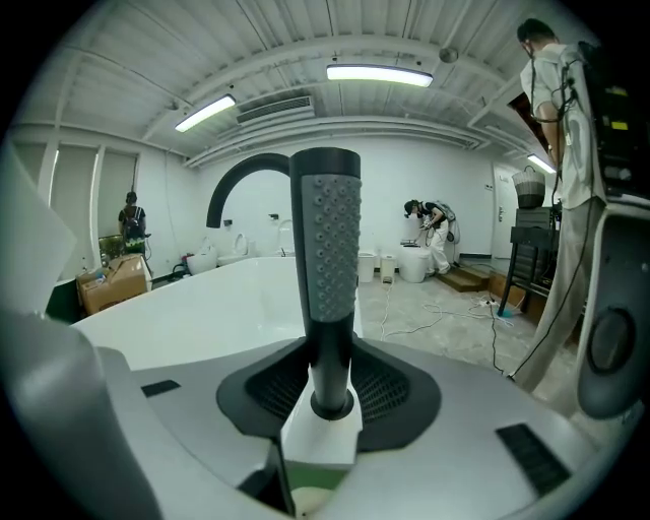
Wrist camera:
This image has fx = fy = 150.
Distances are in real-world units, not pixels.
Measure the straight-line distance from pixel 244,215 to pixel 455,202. 560.5 cm.
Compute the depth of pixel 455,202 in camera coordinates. 298.8 cm.
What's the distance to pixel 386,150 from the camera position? 303.1 cm.
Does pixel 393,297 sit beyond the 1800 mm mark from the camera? Yes.
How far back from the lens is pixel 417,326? 152.1 cm.
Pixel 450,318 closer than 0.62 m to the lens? No.
